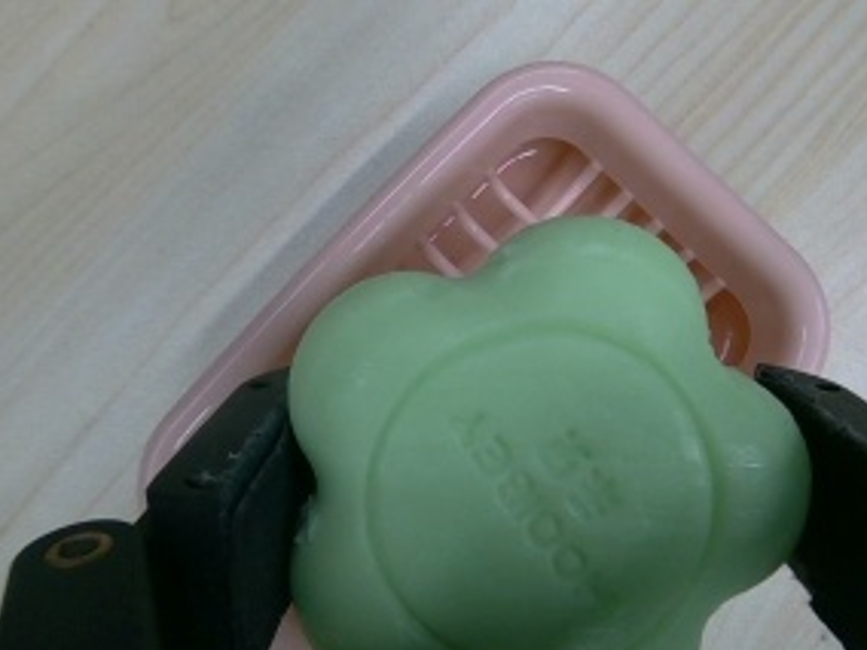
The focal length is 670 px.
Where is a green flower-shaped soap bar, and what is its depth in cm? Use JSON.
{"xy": [563, 468], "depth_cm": 7.0}
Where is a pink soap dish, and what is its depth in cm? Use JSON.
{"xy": [554, 148], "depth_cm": 13.9}
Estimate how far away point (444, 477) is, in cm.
7.1
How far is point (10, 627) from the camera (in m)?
0.06
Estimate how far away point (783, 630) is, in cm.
15.6
